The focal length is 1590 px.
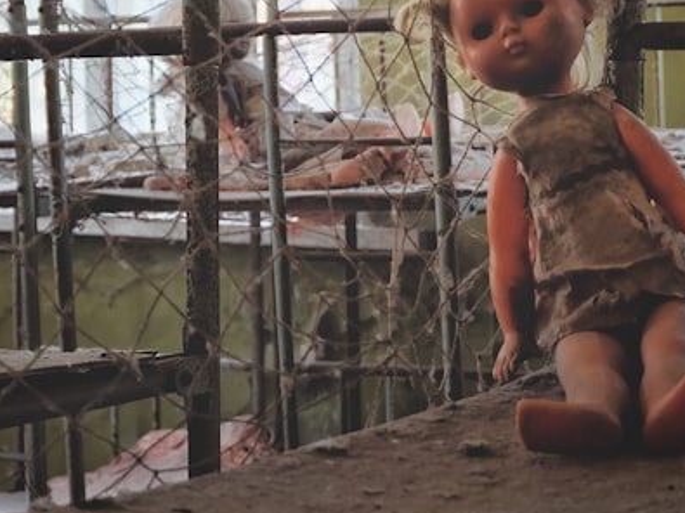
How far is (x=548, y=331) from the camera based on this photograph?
4.95 ft

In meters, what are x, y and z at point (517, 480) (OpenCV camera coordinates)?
(0.14, 0.18, 1.32)

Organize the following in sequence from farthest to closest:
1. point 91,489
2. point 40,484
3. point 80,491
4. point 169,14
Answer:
point 169,14
point 91,489
point 40,484
point 80,491

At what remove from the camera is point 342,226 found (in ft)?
12.9

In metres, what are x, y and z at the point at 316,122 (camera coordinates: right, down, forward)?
(-0.06, -0.30, 3.58)

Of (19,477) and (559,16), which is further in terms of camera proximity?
(19,477)

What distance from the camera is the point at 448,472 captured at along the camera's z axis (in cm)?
135

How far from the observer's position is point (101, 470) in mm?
4503

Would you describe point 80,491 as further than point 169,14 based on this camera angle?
No

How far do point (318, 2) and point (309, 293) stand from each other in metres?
1.15

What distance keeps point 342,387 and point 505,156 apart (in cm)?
144

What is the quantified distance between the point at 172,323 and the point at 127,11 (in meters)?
1.15

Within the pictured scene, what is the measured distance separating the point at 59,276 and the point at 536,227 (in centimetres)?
118

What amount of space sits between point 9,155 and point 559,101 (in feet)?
10.9

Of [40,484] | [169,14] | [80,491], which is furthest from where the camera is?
[169,14]

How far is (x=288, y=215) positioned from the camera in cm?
323

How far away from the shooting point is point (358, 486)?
4.31 feet

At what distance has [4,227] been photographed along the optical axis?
511 cm

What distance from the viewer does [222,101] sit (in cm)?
362

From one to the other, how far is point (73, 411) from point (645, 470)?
2.10 feet

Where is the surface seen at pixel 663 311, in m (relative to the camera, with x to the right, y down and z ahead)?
(0.29, 0.05, 1.47)

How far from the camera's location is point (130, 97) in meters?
5.15

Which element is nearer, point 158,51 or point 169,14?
point 158,51
